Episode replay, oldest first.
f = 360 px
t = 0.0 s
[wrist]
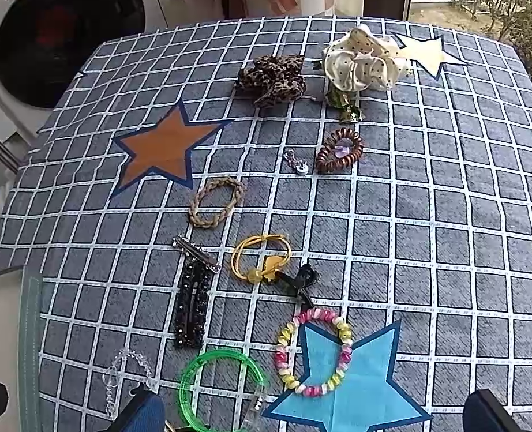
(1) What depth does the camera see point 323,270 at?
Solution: 0.315 metres
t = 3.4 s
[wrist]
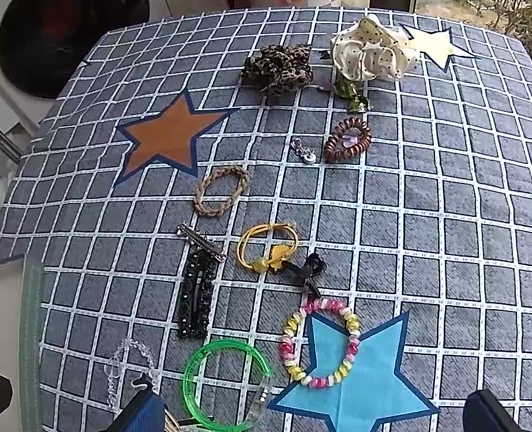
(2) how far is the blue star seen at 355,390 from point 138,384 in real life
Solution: 0.194 metres
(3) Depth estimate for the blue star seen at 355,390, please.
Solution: 0.251 metres
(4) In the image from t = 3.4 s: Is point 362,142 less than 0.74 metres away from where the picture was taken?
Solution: yes
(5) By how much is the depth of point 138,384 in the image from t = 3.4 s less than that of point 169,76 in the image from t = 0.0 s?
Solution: 0.230 metres
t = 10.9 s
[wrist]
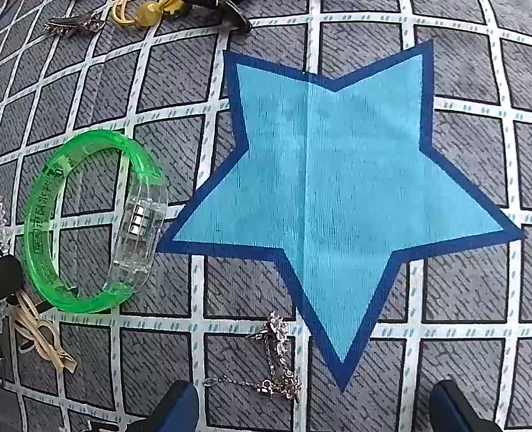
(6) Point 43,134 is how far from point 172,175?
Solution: 0.095 metres
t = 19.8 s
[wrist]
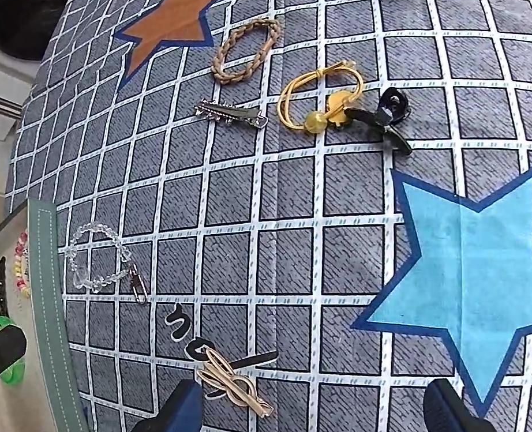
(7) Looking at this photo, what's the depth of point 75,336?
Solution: 0.273 metres
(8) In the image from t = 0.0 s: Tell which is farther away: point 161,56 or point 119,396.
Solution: point 161,56
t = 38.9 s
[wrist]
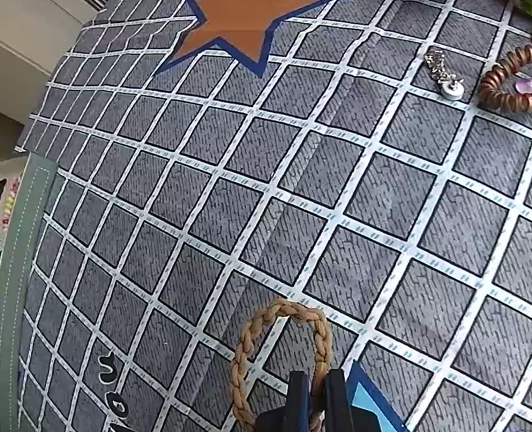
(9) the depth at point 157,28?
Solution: 0.308 metres
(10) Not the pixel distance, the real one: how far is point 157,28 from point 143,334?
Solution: 0.283 metres
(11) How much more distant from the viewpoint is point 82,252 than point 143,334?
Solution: 0.046 metres
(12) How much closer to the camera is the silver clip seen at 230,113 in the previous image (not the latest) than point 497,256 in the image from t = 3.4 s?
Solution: 0.047 metres
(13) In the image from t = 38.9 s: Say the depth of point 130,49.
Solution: 0.314 metres
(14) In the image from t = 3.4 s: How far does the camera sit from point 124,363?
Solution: 0.295 metres
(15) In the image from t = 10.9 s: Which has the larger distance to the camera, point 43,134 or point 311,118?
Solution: point 43,134
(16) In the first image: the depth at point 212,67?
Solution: 0.503 metres
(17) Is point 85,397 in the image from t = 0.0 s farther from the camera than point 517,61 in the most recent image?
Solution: yes
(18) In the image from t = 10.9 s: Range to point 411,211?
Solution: 0.120 metres
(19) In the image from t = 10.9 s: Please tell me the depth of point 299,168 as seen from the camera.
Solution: 0.131 metres
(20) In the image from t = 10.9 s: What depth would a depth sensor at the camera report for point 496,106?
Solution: 0.119 metres
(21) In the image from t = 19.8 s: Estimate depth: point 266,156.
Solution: 0.226 metres
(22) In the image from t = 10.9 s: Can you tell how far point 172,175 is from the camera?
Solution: 0.142 metres
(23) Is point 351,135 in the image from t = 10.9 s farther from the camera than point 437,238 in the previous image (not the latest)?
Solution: no
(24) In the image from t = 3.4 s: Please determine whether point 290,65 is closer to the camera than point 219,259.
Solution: no
